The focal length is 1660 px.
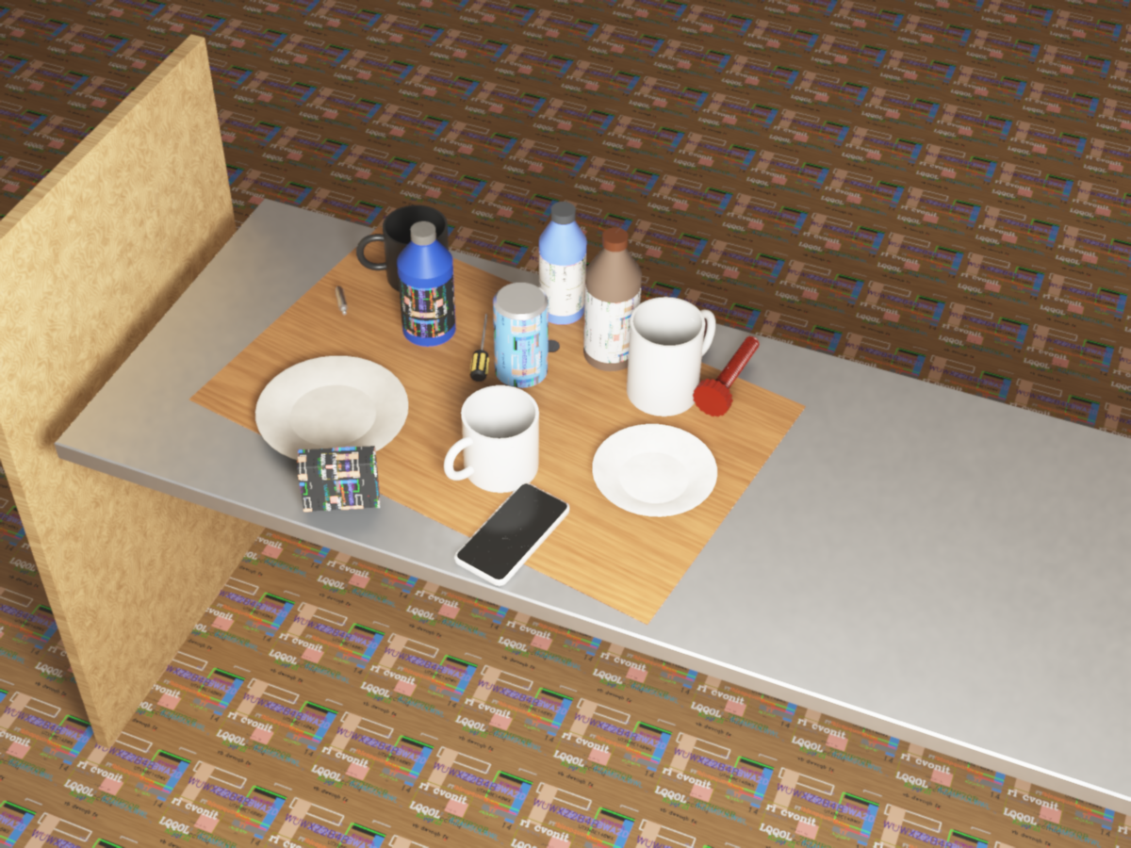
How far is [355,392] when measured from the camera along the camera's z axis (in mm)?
2034

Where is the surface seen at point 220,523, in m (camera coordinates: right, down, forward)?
(-0.545, 0.157, 2.614)

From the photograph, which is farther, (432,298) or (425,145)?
(425,145)

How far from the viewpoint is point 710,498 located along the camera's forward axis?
6.319 feet

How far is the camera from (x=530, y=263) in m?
3.261

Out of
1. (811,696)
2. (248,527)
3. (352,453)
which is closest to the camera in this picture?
(811,696)

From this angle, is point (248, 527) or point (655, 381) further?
point (248, 527)

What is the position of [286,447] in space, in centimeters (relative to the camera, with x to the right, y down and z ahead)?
(-33.0, 2.7, 195.6)

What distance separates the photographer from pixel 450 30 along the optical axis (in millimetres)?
3830

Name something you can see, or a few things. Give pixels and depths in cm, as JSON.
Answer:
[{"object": "bolt", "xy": [718, 389], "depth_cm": 198.7}, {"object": "screwdriver", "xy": [480, 360], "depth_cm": 205.2}]

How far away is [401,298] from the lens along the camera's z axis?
2062mm

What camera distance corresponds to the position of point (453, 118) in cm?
359.3

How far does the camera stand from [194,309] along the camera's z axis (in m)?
2.142

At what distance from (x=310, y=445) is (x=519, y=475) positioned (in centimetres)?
25.7

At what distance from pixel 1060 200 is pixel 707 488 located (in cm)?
181.7

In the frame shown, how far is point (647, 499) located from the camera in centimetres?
191.8

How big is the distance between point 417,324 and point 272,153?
1553 millimetres

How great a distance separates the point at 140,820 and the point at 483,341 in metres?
0.899
